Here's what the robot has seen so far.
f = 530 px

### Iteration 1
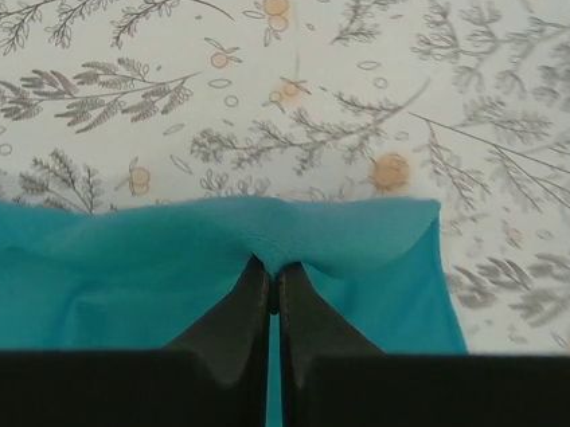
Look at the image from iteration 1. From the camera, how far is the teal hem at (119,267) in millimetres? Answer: 243

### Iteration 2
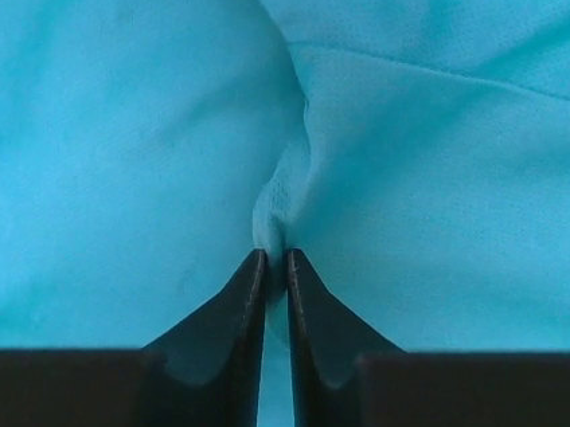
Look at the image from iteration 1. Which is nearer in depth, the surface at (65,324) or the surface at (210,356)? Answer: surface at (210,356)
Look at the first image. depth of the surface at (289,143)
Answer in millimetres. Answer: 272

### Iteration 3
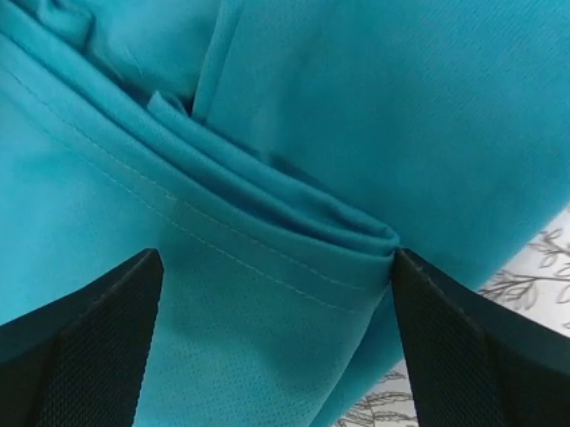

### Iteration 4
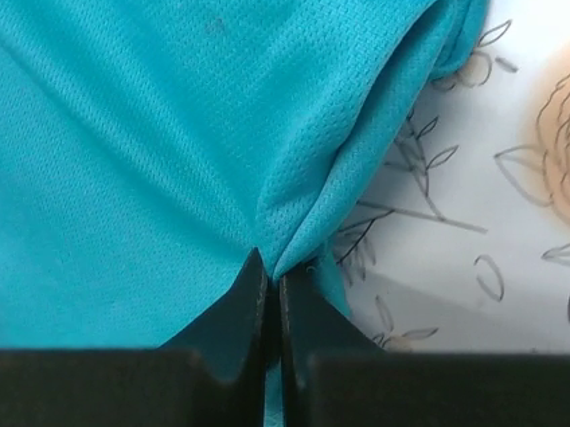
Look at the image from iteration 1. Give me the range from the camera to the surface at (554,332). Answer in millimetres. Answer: 277

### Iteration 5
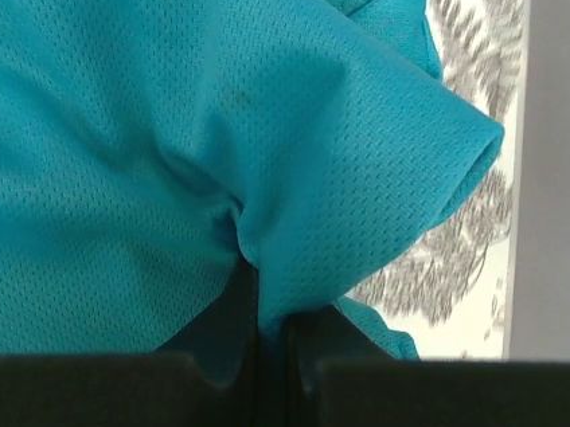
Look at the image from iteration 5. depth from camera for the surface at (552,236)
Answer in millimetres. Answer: 211
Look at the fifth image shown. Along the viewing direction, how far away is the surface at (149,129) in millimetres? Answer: 122
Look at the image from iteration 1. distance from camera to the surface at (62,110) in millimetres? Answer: 265
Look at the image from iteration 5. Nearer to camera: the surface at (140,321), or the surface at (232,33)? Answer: surface at (232,33)
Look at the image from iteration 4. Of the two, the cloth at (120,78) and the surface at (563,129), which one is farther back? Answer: cloth at (120,78)
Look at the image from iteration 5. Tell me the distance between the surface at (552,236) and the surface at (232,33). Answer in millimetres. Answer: 163
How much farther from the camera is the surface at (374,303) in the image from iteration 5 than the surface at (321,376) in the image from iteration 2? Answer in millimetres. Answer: 122
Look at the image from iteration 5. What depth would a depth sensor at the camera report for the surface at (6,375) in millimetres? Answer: 34
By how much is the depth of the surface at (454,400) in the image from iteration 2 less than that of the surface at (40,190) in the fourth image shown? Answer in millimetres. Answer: 152
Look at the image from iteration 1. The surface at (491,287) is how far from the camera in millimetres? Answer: 276
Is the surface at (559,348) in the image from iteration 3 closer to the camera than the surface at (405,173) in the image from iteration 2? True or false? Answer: True
